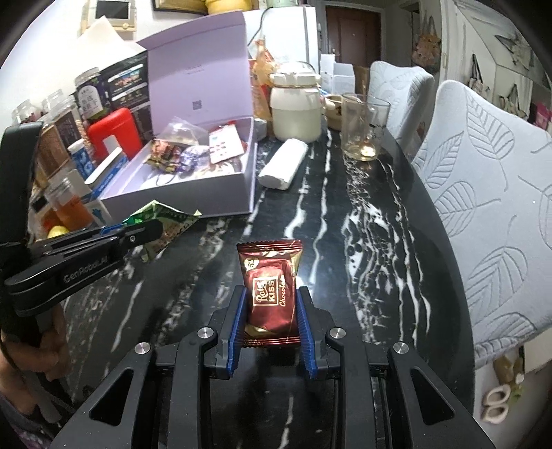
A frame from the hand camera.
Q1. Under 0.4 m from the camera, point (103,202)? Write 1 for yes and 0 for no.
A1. 1

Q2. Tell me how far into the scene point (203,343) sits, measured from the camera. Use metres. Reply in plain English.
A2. Estimated at 0.070 m.

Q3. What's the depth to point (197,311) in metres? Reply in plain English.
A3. About 0.182 m from the camera.

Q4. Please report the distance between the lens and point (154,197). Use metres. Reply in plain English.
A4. Depth: 0.237 m.

